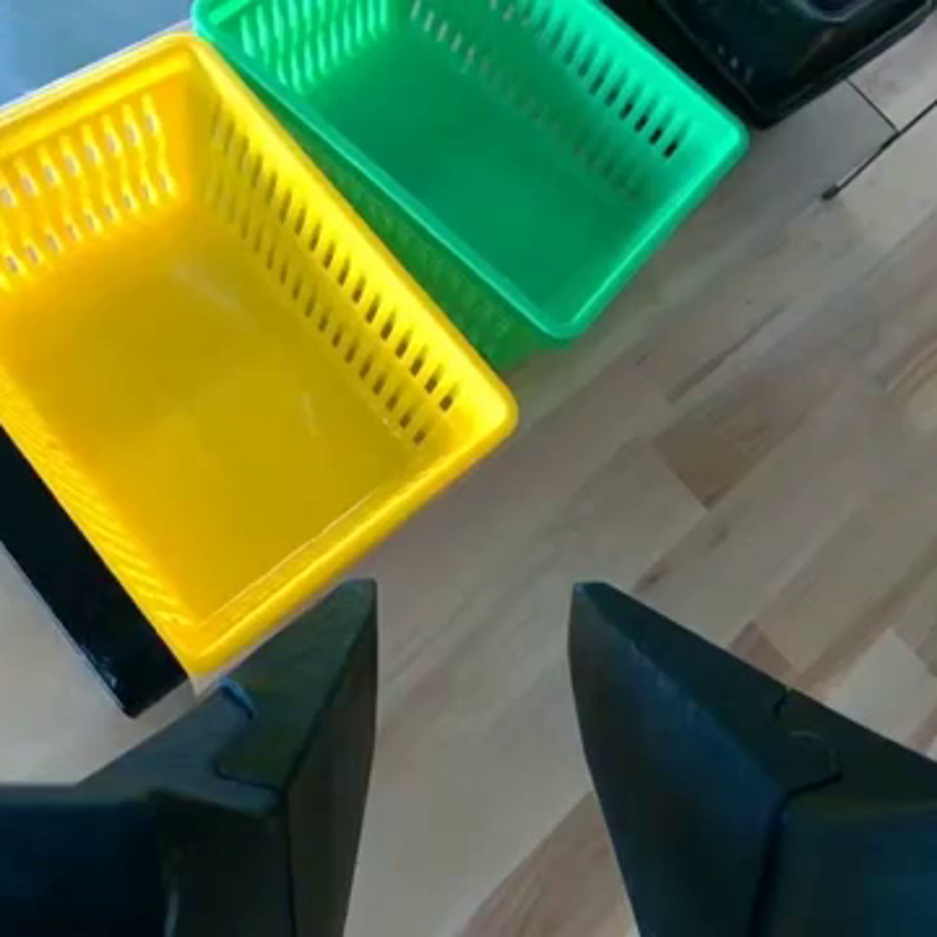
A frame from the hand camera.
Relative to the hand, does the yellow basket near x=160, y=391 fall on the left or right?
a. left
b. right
a
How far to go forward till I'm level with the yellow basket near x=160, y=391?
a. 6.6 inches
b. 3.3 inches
a
